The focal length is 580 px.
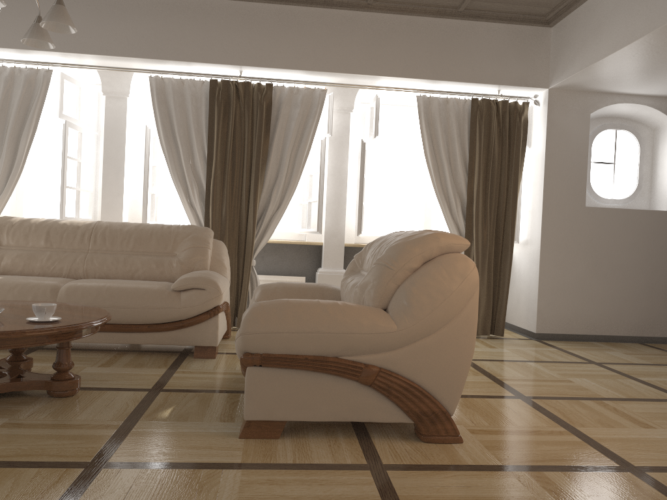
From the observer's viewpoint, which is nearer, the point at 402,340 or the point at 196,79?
the point at 402,340

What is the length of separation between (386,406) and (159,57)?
12.5 feet

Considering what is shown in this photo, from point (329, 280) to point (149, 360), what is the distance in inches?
88.1

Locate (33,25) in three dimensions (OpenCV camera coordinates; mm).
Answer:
(-1588, -1188, 3058)

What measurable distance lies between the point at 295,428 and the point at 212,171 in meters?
3.05

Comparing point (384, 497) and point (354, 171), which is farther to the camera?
point (354, 171)

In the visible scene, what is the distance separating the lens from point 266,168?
520cm

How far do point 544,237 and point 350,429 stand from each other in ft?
11.3

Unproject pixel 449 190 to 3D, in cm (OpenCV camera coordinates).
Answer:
(108, -56, 538)

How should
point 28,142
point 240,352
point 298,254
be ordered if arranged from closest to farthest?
point 240,352
point 28,142
point 298,254

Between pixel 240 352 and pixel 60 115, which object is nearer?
pixel 240 352

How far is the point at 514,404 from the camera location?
307 centimetres

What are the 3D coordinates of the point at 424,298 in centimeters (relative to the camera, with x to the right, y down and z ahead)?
(38, 20, 243)

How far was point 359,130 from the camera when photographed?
601 centimetres

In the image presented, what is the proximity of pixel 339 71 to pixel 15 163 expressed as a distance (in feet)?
9.60

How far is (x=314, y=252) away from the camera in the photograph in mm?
5997

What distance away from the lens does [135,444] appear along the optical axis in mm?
2242

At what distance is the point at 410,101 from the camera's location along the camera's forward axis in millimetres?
5973

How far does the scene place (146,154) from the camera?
526 centimetres

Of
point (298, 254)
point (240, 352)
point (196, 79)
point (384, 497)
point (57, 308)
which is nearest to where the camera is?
point (384, 497)

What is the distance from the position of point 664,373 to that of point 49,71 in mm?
5452

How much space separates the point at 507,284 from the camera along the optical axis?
5.32 metres

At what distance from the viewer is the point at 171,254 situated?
4.40 meters
